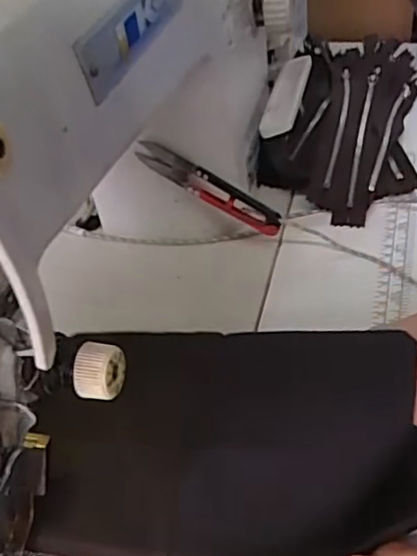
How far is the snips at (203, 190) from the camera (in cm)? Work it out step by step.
Edge pixels: (137, 146), (280, 230)
Real size ~ 11.5 cm
Size in the image = sqrt((280 - 137)**2 + (230 - 146)**2) = 166 px
Focal length ~ 620 px
Distance = focal length * real size / size in the image = 620 * 11.5 / 166 = 43.0 cm
